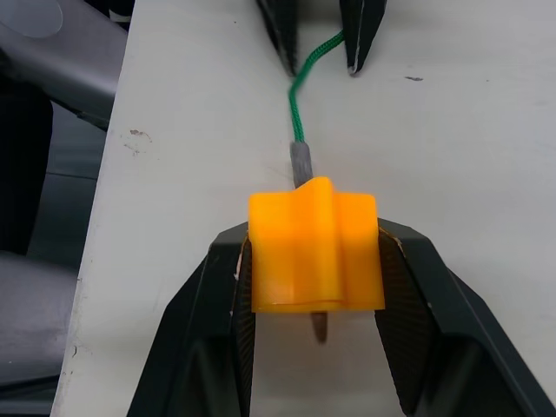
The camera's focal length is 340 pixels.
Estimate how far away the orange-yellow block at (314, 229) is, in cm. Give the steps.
True size ~ 3.0 cm
Edge pixels: (312, 180), (318, 310)
Size in pixels = sqrt((318 - 312)**2 + (310 - 180)**2) = 130 px
Depth = focal length * true size / size in pixels = 340 * 3.0 / 130 = 7.8 cm
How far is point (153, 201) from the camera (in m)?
0.103
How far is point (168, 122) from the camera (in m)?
0.111
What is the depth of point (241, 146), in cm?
10.9
